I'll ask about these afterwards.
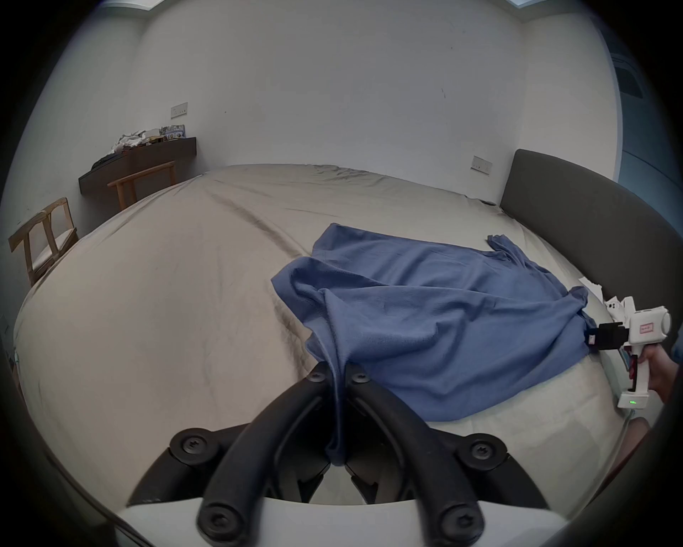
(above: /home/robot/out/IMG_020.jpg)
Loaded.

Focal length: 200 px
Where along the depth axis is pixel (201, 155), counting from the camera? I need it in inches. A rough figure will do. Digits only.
42
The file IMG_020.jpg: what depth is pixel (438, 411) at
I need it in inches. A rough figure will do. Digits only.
5
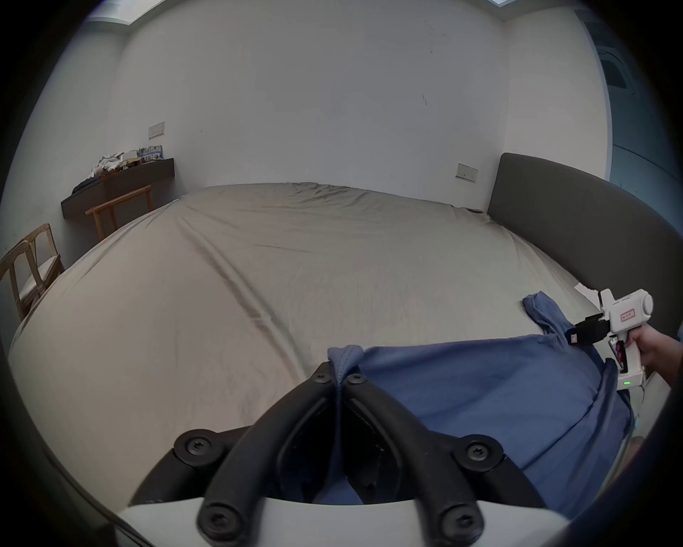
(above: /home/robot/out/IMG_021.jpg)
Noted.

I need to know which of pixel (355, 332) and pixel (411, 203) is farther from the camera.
pixel (411, 203)
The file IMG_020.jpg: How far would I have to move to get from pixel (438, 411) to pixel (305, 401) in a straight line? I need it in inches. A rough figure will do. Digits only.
5
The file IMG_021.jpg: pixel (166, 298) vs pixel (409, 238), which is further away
pixel (409, 238)
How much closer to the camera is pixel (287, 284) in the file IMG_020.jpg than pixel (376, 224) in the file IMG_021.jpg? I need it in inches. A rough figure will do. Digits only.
17
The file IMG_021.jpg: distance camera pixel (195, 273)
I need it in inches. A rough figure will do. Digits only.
12
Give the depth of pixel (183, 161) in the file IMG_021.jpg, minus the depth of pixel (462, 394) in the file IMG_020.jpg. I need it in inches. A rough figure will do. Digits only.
32
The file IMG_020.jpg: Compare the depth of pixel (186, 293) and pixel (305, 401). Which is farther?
pixel (186, 293)
